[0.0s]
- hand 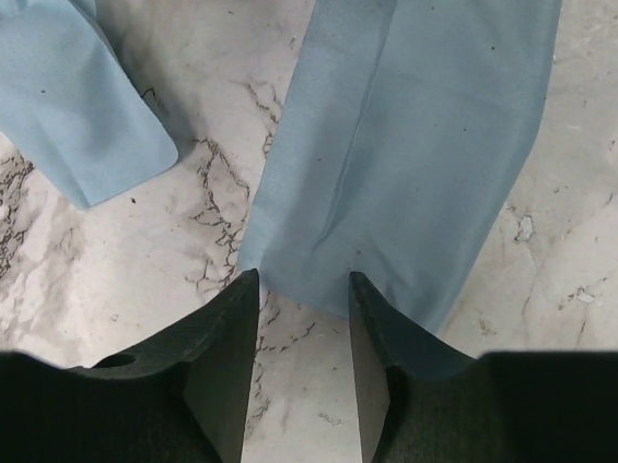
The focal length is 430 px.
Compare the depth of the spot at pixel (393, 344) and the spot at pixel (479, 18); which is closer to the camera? The spot at pixel (393, 344).
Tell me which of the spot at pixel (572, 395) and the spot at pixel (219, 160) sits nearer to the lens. The spot at pixel (572, 395).
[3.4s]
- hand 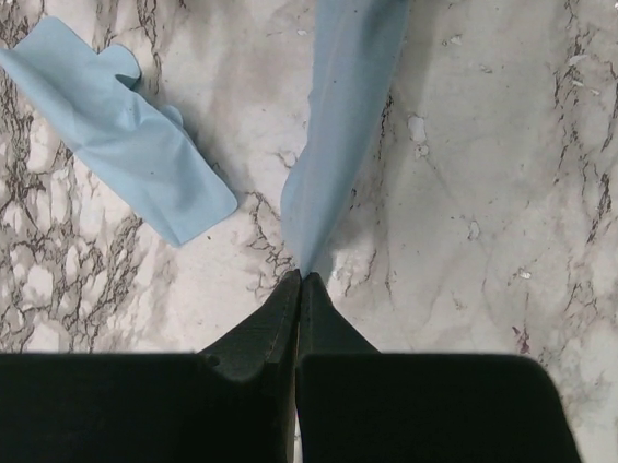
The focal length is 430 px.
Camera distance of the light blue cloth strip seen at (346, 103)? 14.0cm.
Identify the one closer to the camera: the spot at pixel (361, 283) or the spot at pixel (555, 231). The spot at pixel (555, 231).
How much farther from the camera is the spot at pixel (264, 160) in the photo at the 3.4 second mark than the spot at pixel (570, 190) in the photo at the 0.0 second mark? 9.2cm.
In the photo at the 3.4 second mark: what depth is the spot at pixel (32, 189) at 27.3cm.
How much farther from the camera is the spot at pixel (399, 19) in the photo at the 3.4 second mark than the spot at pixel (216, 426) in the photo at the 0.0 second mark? 5.8cm.
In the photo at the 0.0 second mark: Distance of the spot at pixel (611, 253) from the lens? 13.3cm.
